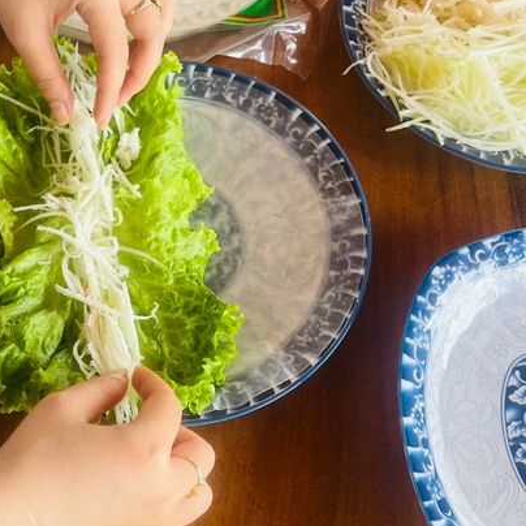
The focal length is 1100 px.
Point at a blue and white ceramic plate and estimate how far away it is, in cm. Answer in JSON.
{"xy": [266, 232], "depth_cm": 69.1}
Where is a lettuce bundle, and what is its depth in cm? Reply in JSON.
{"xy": [86, 245], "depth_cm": 63.4}
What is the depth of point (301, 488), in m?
0.633
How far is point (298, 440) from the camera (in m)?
0.644
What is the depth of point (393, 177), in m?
0.722
